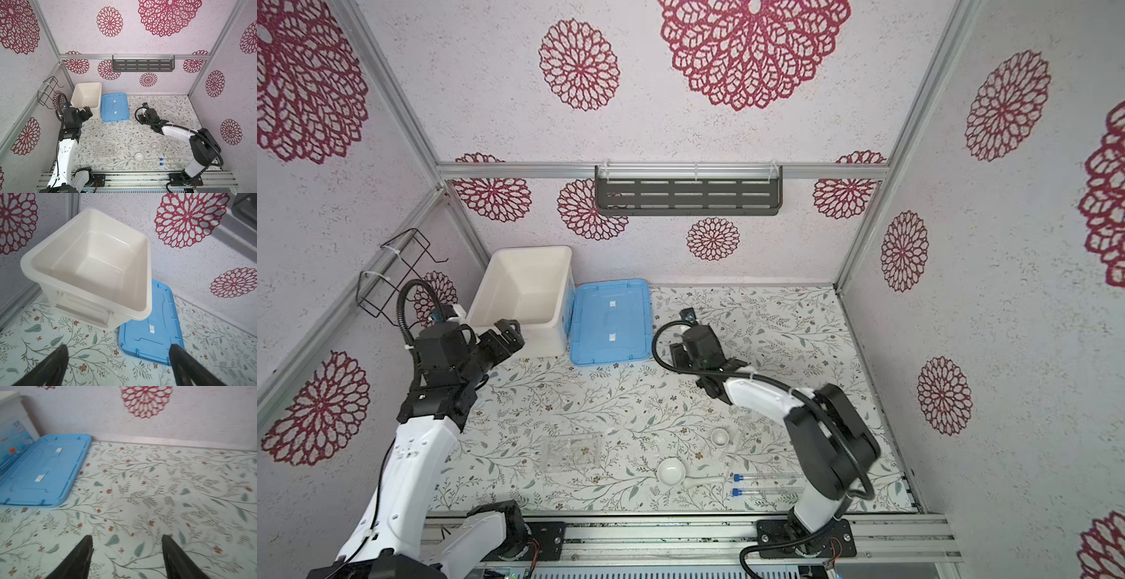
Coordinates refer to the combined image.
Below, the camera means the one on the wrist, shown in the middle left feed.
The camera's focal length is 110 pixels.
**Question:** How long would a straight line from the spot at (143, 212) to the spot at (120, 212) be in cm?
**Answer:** roughly 8.8cm

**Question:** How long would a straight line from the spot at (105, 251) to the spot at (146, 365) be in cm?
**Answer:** roughly 41.3cm

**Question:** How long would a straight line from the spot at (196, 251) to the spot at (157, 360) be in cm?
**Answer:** roughly 40.9cm

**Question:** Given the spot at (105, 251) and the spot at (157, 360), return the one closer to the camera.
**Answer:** the spot at (157, 360)

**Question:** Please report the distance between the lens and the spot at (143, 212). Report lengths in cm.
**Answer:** roughly 39.2cm

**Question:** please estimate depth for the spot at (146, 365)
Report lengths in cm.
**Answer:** roughly 32.3cm

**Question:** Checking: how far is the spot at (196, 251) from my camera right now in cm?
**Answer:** roughly 45.5cm

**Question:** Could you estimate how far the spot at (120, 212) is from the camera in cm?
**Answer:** roughly 40.3cm

